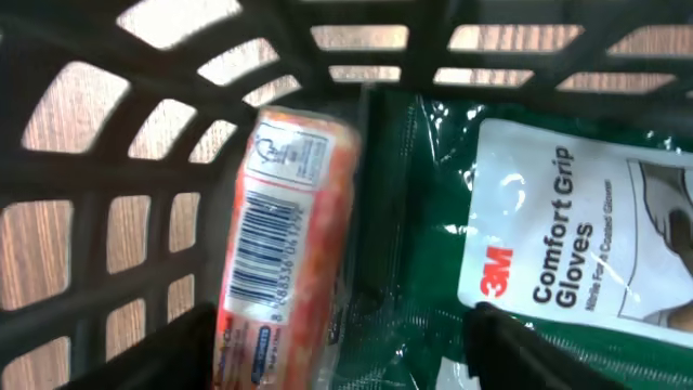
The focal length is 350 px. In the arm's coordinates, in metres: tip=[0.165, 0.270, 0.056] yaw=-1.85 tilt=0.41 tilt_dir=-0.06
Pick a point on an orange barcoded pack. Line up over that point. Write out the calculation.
Orange barcoded pack: at (284, 238)
Spot straight below the gripper: (357, 267)
Gap right in the picture ≈ -0.011 m
Gap up in the picture ≈ 0.026 m
Picture right, in the arm's axes = (cos(yaw), sin(yaw)) = (cos(-1.85), sin(-1.85)) = (-0.276, -0.961)
Picture up, in the arm's axes = (-sin(yaw), cos(yaw)) = (0.961, -0.276)
Move = gap right × picture right + gap up × picture up = -0.011 × (-0.276, -0.961) + 0.026 × (0.961, -0.276) = (0.028, 0.003) m
Goal = tip + move = (0.165, 0.270) + (0.028, 0.003) = (0.193, 0.273) m
Distance to move = √(0.028² + 0.003²) = 0.028 m
Lined up before the move (within 0.02 m)? 0.028 ≥ 0.02, so no
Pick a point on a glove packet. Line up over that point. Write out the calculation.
Glove packet: at (563, 218)
Spot straight below the gripper: (357, 267)
Gap right in the picture ≈ 0.080 m
Gap up in the picture ≈ 0.024 m
Picture right, in the arm's axes = (cos(yaw), sin(yaw)) = (cos(-1.85), sin(-1.85)) = (-0.276, -0.961)
Picture up, in the arm's axes = (-sin(yaw), cos(yaw)) = (0.961, -0.276)
Move = gap right × picture right + gap up × picture up = 0.080 × (-0.276, -0.961) + 0.024 × (0.961, -0.276) = (0.001, -0.084) m
Goal = tip + move = (0.165, 0.270) + (0.001, -0.084) = (0.166, 0.186) m
Distance to move = √(0.001² + (-0.084)²) = 0.084 m
Lined up before the move (within 0.02 m)? 0.084 ≥ 0.02, so no
